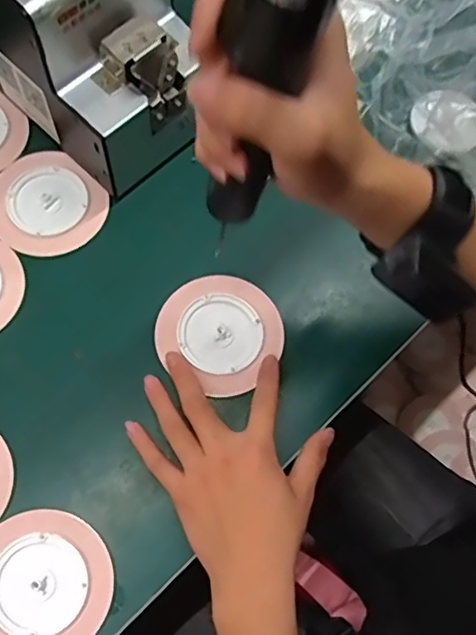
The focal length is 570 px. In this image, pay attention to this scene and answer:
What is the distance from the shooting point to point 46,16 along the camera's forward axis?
1.331 ft

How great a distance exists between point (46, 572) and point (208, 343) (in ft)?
0.679

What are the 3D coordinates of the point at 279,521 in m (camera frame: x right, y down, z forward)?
(0.028, 0.139, 0.375)

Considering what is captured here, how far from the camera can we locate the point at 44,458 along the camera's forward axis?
1.368ft

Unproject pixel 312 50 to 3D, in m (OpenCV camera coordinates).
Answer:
(0.032, -0.114, 0.265)

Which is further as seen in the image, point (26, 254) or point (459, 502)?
point (459, 502)

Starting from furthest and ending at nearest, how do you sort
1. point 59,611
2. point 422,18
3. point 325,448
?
point 422,18
point 325,448
point 59,611

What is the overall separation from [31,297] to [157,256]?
0.355 feet

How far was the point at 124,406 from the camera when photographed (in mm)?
434

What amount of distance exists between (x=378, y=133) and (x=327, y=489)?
0.345 m

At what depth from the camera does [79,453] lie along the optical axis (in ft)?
1.381

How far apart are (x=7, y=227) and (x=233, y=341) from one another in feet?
0.706

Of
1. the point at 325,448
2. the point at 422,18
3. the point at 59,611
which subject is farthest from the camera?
the point at 422,18

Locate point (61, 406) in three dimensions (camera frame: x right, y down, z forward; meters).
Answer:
(-0.136, 0.070, 0.434)

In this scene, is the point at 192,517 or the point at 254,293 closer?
the point at 192,517

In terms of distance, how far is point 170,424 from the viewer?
41.7 centimetres

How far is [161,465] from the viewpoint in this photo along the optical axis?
0.406m

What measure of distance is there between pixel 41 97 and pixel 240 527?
36.9 cm

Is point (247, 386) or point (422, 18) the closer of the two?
point (247, 386)

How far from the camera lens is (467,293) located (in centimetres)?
36.4

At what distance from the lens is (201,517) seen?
38.6 cm

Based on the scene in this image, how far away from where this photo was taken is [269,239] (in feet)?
1.647

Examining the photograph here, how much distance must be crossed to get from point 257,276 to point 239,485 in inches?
7.49
